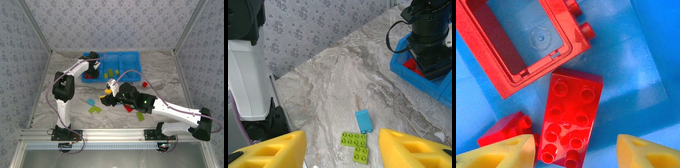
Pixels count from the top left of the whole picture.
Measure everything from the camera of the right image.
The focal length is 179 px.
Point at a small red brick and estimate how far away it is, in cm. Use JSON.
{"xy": [508, 128], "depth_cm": 11.4}
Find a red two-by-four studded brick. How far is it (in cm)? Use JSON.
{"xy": [570, 118], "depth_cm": 10.9}
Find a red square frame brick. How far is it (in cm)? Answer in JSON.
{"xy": [518, 26], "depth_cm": 12.0}
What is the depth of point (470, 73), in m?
0.132
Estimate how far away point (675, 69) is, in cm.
9.2
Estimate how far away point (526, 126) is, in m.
0.125
